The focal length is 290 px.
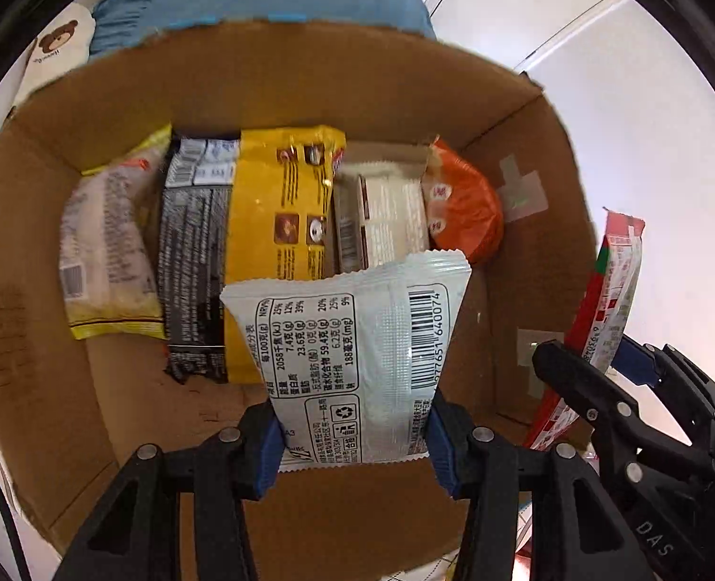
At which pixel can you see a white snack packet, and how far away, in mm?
(351,354), 83 mm

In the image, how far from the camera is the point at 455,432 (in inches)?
3.00

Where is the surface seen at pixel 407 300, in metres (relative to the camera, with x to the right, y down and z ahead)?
(0.014, 0.003, 0.083)

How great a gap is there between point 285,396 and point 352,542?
0.100m

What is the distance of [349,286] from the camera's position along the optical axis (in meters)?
0.087

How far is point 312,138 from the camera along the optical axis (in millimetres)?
165

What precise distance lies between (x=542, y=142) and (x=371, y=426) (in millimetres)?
201

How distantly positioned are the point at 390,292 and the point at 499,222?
0.439ft

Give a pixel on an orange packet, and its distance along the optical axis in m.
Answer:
[466, 208], 0.167 m

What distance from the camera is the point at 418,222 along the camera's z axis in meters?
0.178

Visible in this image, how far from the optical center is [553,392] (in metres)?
0.112

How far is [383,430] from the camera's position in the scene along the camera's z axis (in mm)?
91

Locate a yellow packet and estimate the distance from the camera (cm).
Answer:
(280,203), 15.0 cm

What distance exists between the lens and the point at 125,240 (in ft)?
0.379

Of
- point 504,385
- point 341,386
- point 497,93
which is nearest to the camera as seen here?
point 341,386

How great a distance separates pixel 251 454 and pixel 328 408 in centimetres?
2.8

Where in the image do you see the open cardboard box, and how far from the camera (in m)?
(280, 79), 0.121 m

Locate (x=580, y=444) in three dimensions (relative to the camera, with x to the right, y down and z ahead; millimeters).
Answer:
(151, 101, 131)

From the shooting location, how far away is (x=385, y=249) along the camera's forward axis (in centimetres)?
17.1

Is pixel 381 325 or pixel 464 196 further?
pixel 464 196

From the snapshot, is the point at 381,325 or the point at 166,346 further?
the point at 166,346
